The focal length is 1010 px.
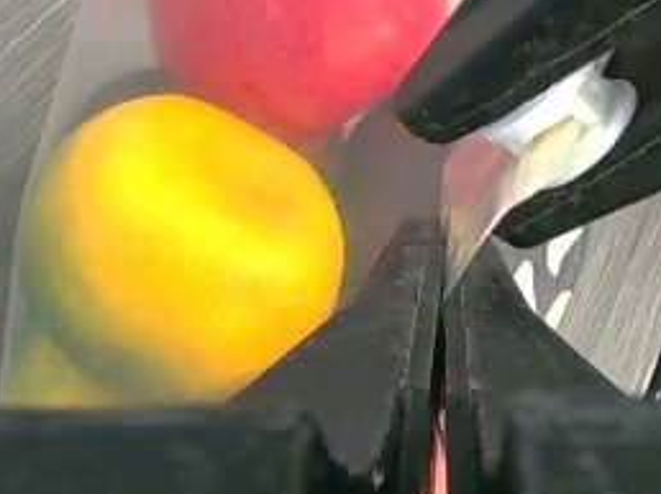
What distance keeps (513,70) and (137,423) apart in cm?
7.4

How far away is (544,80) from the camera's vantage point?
10.1 centimetres

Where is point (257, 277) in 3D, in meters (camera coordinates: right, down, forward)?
(-0.015, 0.006, 0.225)

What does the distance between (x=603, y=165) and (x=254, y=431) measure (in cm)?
7.7

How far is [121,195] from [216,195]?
21 mm

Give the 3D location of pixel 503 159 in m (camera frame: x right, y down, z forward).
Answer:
(0.019, -0.010, 0.111)

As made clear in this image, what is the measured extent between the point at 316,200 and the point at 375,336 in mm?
147

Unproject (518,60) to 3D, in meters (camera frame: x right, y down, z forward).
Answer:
(0.019, -0.019, 0.100)

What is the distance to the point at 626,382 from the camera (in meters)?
0.423

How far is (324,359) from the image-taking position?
9.4cm

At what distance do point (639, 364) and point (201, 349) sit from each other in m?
0.263

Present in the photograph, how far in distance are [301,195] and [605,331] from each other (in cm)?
23.0

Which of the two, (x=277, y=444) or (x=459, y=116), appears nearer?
(x=277, y=444)

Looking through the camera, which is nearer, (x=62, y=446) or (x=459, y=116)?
(x=62, y=446)

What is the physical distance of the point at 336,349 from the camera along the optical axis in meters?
0.097

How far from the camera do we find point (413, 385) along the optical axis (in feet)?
0.290

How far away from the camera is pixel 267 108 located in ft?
0.832

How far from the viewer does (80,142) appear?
9.36 inches

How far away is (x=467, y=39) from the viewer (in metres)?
0.108

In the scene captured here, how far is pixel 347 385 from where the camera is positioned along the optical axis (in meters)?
0.087
